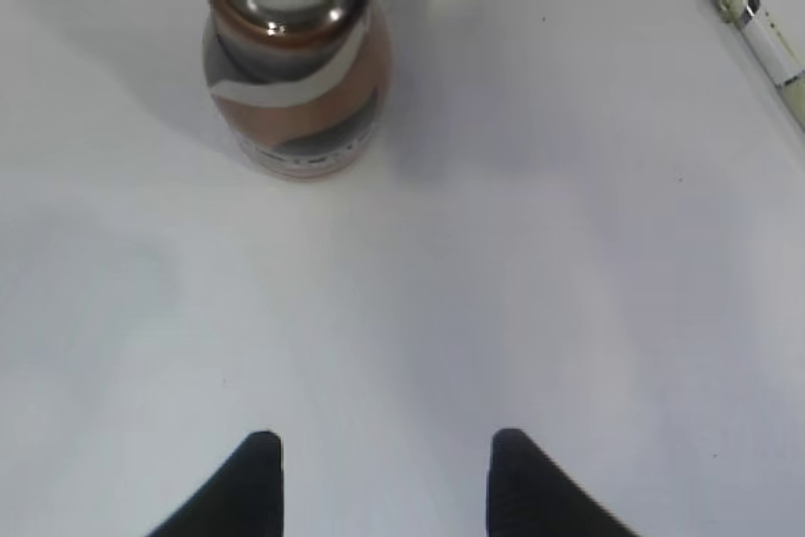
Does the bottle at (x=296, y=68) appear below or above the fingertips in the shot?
In the shot, the bottle at (x=296, y=68) is above the fingertips.
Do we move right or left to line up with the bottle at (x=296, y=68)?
The bottle at (x=296, y=68)? left.
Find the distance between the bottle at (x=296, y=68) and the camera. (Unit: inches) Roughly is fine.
Depth: 7 inches.
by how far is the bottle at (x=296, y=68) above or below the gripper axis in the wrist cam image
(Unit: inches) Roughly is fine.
Estimate: 3 inches up.
